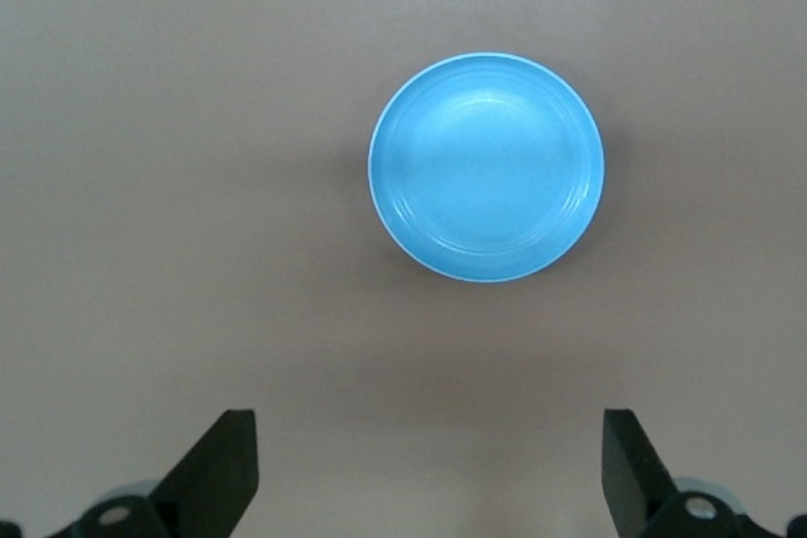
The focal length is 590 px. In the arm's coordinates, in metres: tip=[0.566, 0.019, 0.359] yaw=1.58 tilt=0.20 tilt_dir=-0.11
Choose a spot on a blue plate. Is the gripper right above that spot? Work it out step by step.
Blue plate: pixel (488, 166)
Spot straight below the gripper: (465, 152)
Gap right in the picture: about 0.019 m
Gap up in the picture: about -0.013 m
Picture right, in the arm's axes = (cos(yaw), sin(yaw)) = (cos(1.58), sin(1.58)) = (-0.009, 1.000)
Picture up, in the arm's axes = (-sin(yaw), cos(yaw)) = (-1.000, -0.009)
Move = gap right * picture right + gap up * picture up = 0.019 * (-0.009, 1.000) + (-0.013) * (-1.000, -0.009) = (0.013, 0.019) m
Target = tip + move = (0.566, 0.019) + (0.013, 0.019) = (0.579, 0.038) m
Distance to move = sqrt(0.013^2 + 0.019^2) = 0.023 m
Lined up (within 0.02 m)? 0.023 >= 0.02, so no
